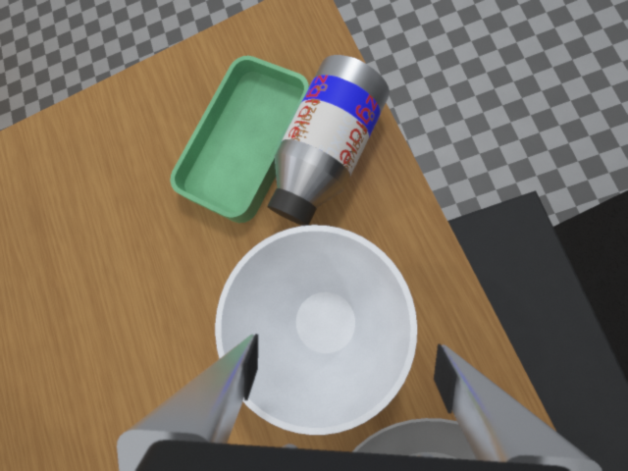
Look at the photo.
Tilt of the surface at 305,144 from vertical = 85°
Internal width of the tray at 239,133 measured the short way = 5.9 centimetres
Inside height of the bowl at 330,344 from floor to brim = 5.4 centimetres
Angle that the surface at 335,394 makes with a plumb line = 30°
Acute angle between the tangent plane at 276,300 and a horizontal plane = 57°
